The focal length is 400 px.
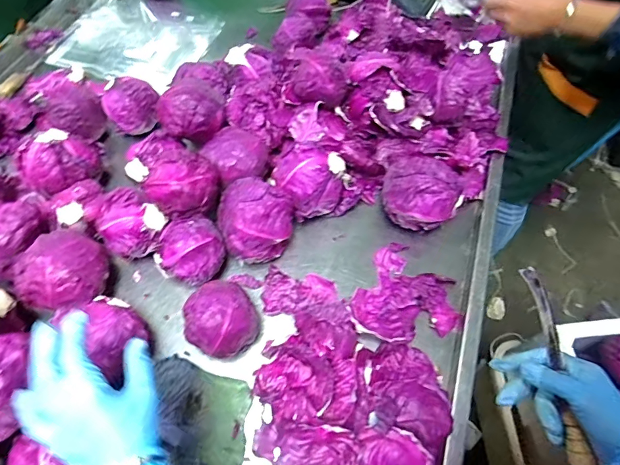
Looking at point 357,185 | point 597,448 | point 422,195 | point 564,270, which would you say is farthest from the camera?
point 564,270

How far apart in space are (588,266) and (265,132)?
1317 millimetres

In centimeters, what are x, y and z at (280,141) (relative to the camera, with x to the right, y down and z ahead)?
(-5.5, -16.6, 71.7)

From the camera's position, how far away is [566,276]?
4.693 ft

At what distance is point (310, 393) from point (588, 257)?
4.469ft

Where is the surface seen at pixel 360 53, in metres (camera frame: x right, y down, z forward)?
(0.094, -0.335, 0.728)

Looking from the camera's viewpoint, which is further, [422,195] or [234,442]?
[422,195]

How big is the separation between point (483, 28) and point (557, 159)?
35.6 centimetres

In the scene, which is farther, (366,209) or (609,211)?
(609,211)

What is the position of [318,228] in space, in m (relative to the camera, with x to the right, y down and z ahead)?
(0.013, -0.007, 0.668)

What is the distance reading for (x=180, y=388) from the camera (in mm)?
558

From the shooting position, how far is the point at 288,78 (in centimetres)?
73.6

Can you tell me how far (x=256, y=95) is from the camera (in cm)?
70.3

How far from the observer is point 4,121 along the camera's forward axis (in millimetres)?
764

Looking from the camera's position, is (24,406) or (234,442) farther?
(234,442)

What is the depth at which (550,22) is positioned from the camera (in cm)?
64.3

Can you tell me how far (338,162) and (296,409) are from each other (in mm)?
358

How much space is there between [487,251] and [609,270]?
45.19 inches

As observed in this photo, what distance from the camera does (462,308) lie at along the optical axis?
622mm

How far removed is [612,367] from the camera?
760 mm

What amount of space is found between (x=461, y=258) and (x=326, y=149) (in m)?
0.291

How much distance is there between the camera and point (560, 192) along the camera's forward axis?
1596mm

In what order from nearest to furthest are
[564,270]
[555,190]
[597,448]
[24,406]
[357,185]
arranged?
[24,406], [597,448], [357,185], [564,270], [555,190]
